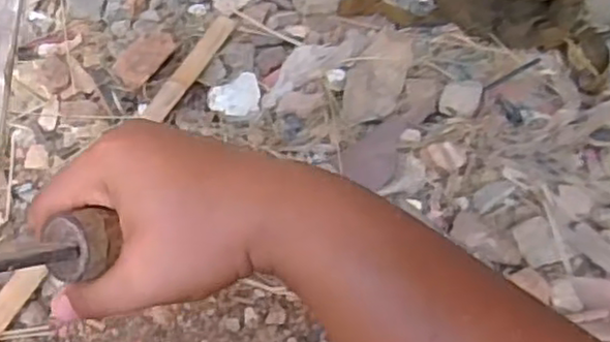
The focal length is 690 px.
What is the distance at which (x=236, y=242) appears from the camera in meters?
0.30

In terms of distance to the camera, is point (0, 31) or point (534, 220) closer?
point (0, 31)

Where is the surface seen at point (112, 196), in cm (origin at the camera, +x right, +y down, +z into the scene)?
(-8.7, 1.1, 30.4)

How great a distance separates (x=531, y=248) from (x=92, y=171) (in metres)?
0.67

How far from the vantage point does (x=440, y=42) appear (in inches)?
40.47

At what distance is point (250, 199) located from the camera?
30.0cm

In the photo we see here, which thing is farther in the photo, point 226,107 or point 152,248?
point 226,107

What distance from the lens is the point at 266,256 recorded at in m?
0.30

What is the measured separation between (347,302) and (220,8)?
0.78 metres

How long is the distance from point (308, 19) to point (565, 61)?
36.3cm

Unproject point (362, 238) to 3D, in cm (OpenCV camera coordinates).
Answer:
(2.2, 2.6, 29.4)

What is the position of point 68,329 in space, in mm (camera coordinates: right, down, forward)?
(-269, 178, 774)

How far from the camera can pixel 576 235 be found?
0.90 meters

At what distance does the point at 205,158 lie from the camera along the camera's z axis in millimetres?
307

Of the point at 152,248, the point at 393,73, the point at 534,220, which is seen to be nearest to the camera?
the point at 152,248

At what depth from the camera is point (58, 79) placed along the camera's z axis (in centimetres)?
90.6

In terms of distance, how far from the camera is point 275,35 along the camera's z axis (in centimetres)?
100.8

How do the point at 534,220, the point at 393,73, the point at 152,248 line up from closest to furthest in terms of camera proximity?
the point at 152,248, the point at 534,220, the point at 393,73

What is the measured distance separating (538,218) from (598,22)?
354mm

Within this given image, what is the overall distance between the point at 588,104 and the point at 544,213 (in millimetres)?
205

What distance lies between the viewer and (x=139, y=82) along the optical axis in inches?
36.15

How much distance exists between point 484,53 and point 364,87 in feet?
0.63
